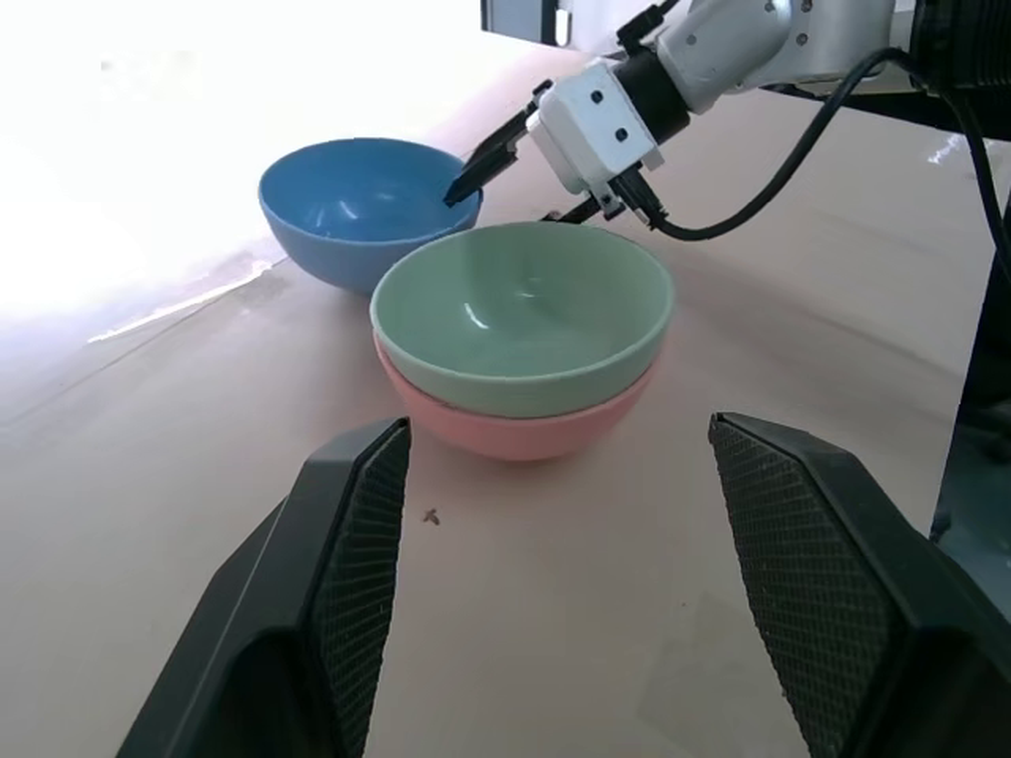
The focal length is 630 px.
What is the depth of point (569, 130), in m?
0.279
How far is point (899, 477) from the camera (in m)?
0.284
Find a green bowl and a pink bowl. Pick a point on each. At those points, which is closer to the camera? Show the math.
Green bowl: at (534, 319), depth: about 33.8 cm
Pink bowl: at (485, 435), depth: about 25.0 cm
Comparison: 25.0 < 33.8
Answer: pink bowl
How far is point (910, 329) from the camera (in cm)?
36.0
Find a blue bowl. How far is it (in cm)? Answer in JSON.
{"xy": [349, 206], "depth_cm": 40.3}
